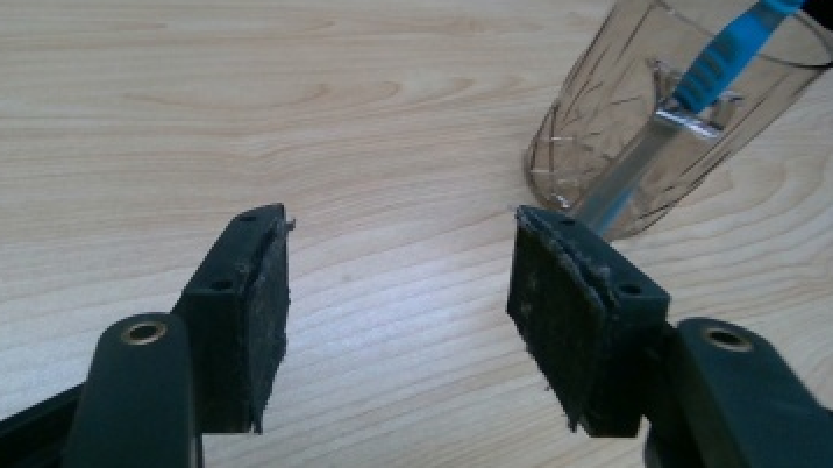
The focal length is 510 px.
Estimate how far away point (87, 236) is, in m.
0.183
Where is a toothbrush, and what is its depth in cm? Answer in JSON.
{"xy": [729, 50], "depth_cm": 14.3}
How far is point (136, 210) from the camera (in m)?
0.195
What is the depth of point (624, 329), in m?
0.071
